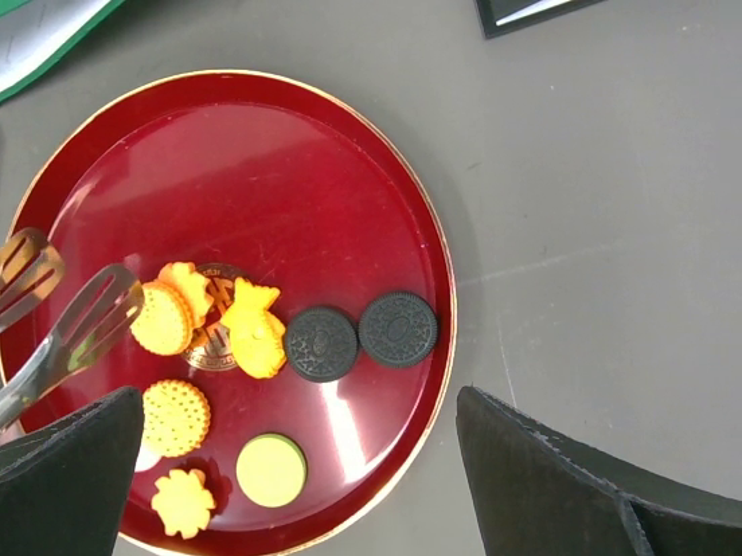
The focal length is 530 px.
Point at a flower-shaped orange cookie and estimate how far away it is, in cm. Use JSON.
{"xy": [184, 504], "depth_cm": 33.3}
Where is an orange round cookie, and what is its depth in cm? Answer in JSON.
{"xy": [160, 329], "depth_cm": 33.0}
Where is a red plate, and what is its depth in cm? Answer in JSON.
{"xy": [245, 171], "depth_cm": 33.8}
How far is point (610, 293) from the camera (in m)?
0.29
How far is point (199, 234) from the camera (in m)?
0.34
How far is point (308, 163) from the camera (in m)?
0.33
